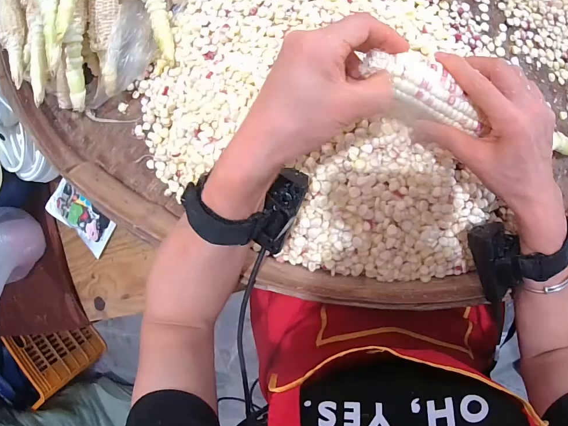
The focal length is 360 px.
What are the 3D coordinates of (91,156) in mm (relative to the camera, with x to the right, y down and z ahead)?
(-224, -65, 366)

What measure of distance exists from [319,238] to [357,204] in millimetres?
50

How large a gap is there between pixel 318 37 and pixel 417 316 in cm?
34.2

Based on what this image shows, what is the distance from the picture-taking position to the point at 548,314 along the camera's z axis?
0.790ft

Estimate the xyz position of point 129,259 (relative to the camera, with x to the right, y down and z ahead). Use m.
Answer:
(-0.198, 0.060, 0.423)

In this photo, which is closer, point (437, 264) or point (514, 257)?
point (514, 257)

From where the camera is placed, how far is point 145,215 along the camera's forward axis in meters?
0.339

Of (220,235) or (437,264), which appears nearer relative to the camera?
(220,235)

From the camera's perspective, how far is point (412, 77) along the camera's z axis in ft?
0.687

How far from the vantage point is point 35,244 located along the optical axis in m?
0.411

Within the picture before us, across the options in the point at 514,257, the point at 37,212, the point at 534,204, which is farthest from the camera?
the point at 37,212

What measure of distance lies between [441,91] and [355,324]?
0.932 feet

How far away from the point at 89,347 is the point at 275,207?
114.9cm

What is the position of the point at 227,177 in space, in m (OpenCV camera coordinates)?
(-0.035, -0.022, 0.218)

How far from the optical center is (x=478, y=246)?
276mm

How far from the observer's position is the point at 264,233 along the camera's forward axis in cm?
28.0

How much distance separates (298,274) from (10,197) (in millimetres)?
441

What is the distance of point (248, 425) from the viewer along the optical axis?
0.238 metres

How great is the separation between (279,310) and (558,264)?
1.086ft

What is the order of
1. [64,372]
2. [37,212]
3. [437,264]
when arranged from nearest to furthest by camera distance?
[437,264], [37,212], [64,372]

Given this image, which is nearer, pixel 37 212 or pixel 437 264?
pixel 437 264

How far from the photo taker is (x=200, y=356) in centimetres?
27.3

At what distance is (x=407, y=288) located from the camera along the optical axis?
0.321 metres
